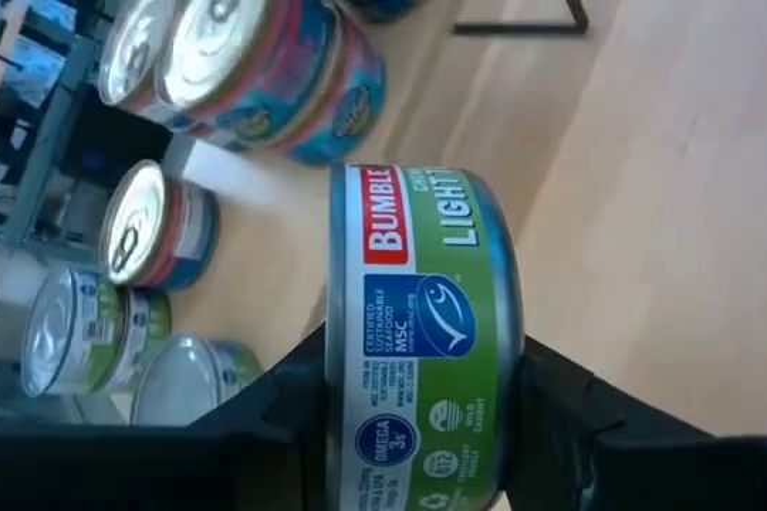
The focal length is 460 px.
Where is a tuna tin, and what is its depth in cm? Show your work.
Location: (73, 347)
Edge pixels: (63, 393), (83, 273)
Apparent size = √((83 − 63)² + (393 − 273)²) = 122 px
True size ≈ 7.7 cm
Distance = focal length × true size ÷ apparent size = 460 × 7.7 ÷ 122 = 29.0 cm
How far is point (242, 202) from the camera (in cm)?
30.6
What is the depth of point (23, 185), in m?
2.423
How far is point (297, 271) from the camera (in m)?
0.259
